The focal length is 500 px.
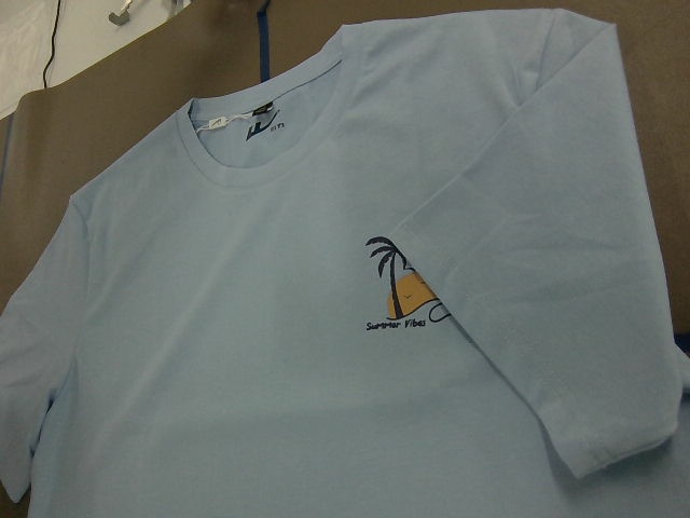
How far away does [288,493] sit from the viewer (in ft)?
1.05

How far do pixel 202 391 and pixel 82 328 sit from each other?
0.534 feet

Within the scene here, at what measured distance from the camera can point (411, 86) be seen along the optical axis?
36.2cm

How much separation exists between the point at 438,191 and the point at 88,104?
43.8 cm

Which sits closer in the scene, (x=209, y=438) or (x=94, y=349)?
(x=209, y=438)

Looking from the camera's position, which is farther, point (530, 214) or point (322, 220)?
point (322, 220)

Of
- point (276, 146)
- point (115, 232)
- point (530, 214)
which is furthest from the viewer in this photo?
point (115, 232)

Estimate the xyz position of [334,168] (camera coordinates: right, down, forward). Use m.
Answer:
(-0.009, -0.066, 0.374)

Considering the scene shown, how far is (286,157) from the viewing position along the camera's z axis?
40.0 cm

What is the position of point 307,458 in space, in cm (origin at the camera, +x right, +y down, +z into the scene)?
(-2.5, 12.9, 32.2)

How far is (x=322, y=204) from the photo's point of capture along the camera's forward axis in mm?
370

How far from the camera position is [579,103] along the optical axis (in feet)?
0.97

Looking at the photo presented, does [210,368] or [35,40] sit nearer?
[210,368]

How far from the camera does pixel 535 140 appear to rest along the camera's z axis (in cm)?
30.2

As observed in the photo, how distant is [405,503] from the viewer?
28.6 centimetres

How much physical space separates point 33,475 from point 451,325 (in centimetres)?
39.2

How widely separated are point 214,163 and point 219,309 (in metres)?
0.13

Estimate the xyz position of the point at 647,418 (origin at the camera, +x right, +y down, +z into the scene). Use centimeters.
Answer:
(14.2, 7.6, 23.4)

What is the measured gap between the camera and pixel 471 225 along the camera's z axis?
1.018 ft

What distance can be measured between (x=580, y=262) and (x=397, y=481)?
163mm

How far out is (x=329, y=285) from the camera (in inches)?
13.74

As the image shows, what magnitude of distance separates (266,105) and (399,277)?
202 millimetres

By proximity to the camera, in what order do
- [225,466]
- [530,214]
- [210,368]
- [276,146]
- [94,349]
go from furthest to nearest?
[94,349] → [276,146] → [210,368] → [225,466] → [530,214]
